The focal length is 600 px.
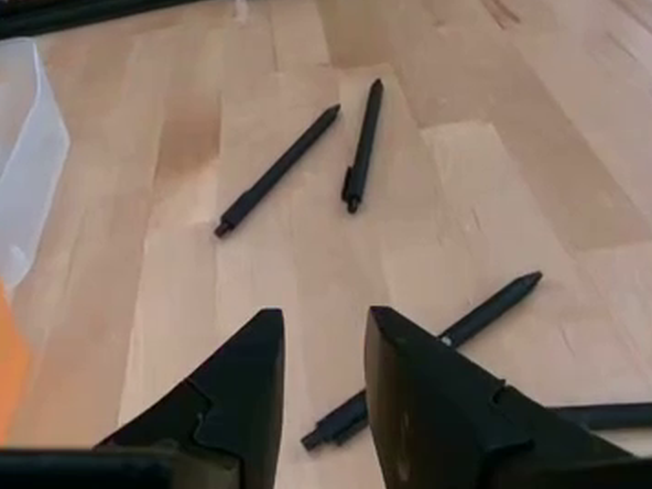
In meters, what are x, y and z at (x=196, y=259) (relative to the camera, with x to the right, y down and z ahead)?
(-0.077, 0.009, 0.346)

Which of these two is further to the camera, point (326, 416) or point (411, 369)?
point (326, 416)

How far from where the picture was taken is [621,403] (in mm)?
258

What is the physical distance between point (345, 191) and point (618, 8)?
0.293 metres

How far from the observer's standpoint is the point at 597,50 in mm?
446

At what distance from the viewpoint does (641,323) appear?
0.931 ft

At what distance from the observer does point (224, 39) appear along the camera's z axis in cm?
54.5

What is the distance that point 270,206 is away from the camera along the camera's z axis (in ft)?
1.220

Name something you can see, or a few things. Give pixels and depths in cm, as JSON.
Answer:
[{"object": "black pens", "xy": [277, 171], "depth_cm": 38.7}]

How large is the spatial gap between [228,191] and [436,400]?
329mm

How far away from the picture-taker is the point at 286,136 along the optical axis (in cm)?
42.3

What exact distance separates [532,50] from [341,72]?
0.144 metres

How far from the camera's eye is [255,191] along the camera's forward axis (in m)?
0.374

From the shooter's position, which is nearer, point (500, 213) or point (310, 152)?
point (500, 213)

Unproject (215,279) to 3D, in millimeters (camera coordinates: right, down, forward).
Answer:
(-64, 20, 334)

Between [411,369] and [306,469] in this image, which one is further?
[306,469]

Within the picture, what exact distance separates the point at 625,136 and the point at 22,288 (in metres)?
0.379

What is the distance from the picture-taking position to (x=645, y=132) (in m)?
0.376
